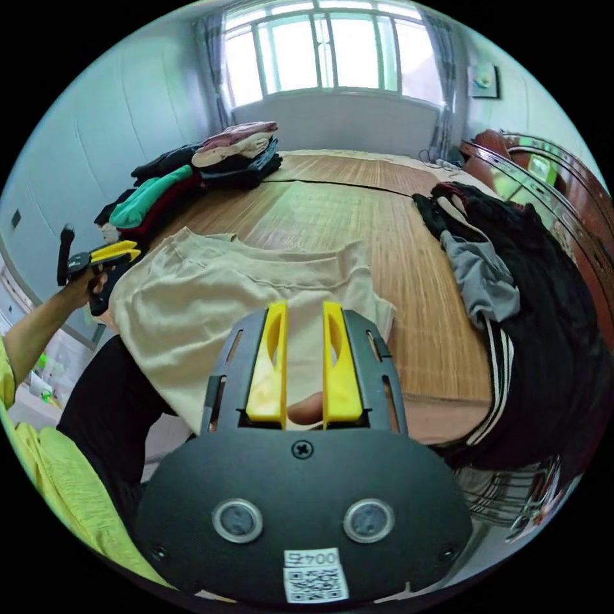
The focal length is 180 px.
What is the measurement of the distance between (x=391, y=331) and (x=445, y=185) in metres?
0.56

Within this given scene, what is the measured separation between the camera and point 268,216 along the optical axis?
505mm

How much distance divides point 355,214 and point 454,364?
45.4 cm

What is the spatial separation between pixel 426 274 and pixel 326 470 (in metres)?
0.41

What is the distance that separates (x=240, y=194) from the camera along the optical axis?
0.66m

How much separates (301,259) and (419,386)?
0.972 ft

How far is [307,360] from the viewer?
0.24 metres

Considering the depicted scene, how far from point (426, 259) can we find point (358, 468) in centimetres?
44.7

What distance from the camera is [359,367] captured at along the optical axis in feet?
0.24

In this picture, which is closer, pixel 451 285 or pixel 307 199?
pixel 451 285

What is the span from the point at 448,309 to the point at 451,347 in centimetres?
8.0

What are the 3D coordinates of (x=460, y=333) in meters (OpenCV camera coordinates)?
(0.272, 0.044, 0.251)

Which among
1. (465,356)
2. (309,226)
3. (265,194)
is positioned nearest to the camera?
(465,356)

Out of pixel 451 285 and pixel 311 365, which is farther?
pixel 451 285

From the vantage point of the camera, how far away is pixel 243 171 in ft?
2.06

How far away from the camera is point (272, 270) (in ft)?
1.09

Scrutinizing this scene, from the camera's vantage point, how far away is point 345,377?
71mm

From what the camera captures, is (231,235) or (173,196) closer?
(231,235)

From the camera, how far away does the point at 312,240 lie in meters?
0.41

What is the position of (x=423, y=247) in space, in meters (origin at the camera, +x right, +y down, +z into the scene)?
(0.294, -0.152, 0.390)

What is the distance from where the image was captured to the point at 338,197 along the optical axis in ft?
1.83

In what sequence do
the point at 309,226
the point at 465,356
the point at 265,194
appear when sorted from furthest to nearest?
the point at 265,194, the point at 309,226, the point at 465,356

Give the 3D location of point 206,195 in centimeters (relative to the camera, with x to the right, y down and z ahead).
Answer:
(-49.5, -55.4, 72.3)
